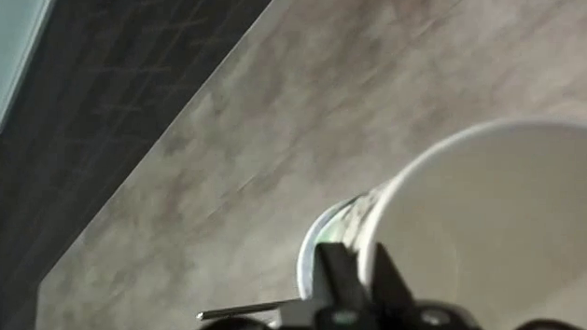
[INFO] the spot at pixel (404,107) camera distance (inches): 69
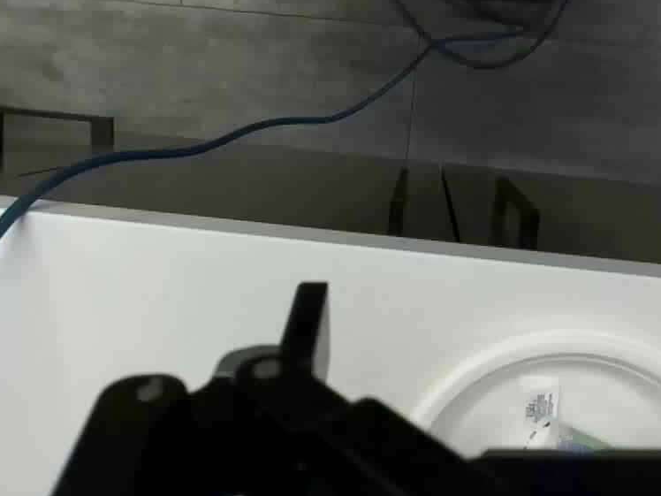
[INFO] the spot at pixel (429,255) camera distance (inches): 16
